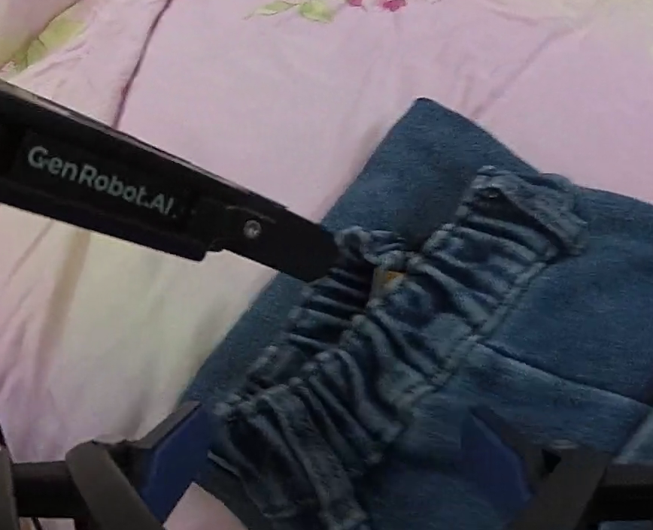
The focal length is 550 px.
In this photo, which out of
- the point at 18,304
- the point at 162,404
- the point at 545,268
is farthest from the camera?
the point at 18,304

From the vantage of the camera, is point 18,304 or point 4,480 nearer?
point 4,480

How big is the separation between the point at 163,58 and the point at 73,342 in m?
0.23

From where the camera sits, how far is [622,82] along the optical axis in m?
0.32

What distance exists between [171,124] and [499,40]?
0.753 ft

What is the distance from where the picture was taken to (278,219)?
0.462 ft

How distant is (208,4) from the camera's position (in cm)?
42.0

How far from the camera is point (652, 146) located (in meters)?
0.30

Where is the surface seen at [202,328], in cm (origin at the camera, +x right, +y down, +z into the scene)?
(-6.3, 3.2, 27.9)

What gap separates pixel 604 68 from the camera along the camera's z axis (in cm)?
33.2

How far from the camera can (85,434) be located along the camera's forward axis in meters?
0.26

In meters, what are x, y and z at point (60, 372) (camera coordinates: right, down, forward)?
(-0.145, 0.058, 0.279)

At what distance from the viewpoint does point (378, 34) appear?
1.223ft

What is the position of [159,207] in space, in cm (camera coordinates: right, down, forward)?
(-3.7, -1.3, 12.0)

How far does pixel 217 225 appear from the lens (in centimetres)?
13.1

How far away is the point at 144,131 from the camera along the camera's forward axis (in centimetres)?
35.5

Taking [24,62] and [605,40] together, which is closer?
[605,40]

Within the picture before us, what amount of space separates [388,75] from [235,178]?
121 millimetres

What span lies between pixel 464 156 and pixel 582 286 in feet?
0.32

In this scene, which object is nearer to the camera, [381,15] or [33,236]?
[33,236]

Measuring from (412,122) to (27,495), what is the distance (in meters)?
0.26

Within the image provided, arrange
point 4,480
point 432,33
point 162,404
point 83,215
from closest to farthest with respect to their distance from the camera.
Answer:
point 4,480
point 83,215
point 162,404
point 432,33

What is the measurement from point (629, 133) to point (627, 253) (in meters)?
0.13
